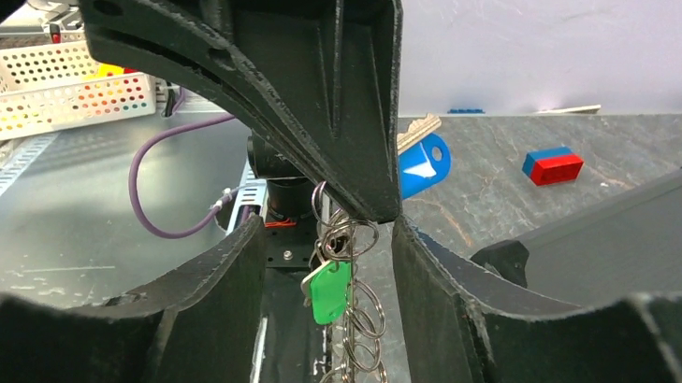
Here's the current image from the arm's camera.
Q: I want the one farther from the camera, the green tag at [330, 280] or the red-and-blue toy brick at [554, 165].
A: The red-and-blue toy brick, by depth.
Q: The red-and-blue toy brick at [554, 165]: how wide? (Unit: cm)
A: roughly 4.7 cm
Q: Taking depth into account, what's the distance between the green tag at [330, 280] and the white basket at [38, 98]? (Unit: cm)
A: It's about 70.3 cm.
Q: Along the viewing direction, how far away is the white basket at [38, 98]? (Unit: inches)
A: I'd estimate 25.5 in.
